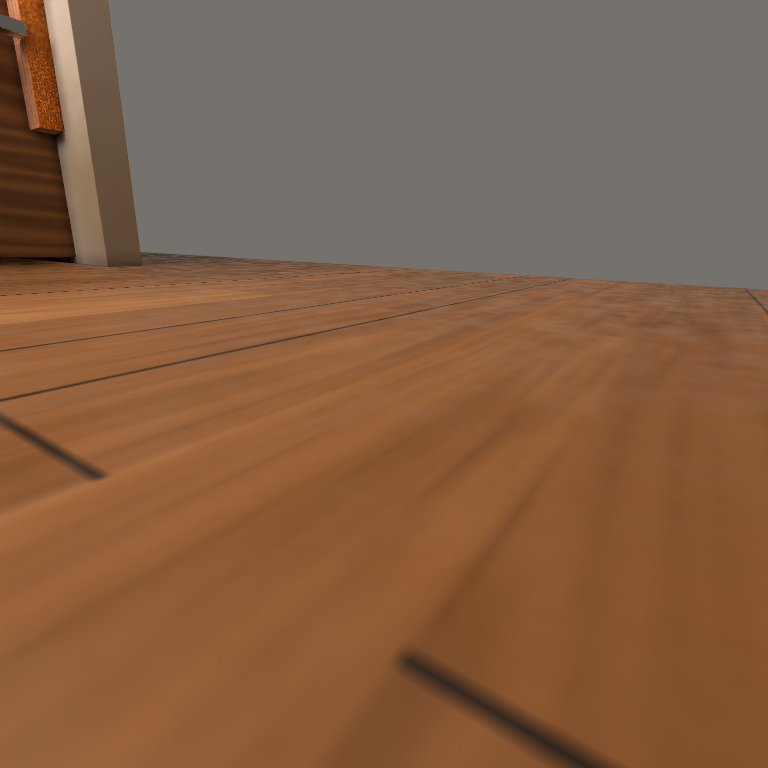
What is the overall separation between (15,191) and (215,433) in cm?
147.2

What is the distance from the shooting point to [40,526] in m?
0.14

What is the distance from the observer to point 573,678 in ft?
0.31

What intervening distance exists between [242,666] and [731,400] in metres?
0.30

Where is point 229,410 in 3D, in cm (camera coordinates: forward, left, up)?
(24.0, 8.1, -1.4)

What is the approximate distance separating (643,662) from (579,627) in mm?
14

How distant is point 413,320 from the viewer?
0.53m

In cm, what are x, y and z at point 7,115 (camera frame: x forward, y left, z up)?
(118.9, 97.8, 69.7)

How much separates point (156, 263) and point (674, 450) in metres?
1.62

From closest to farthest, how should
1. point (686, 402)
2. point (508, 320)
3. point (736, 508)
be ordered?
point (736, 508), point (686, 402), point (508, 320)

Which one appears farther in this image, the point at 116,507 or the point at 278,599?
the point at 116,507

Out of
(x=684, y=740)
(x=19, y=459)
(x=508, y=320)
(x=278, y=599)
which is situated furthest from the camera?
(x=508, y=320)

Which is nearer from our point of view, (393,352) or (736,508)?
(736,508)

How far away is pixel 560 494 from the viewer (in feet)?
0.55

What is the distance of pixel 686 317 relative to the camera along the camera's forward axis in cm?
60.6

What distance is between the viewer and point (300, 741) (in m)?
0.08

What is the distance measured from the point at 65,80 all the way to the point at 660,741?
1.65 metres

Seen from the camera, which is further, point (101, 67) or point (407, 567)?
point (101, 67)

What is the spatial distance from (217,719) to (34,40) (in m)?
1.66

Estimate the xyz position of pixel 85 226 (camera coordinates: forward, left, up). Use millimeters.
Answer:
(1305, 851, 449)

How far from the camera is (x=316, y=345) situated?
39.2 centimetres

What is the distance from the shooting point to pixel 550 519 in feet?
0.50

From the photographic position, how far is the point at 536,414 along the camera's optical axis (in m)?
0.24
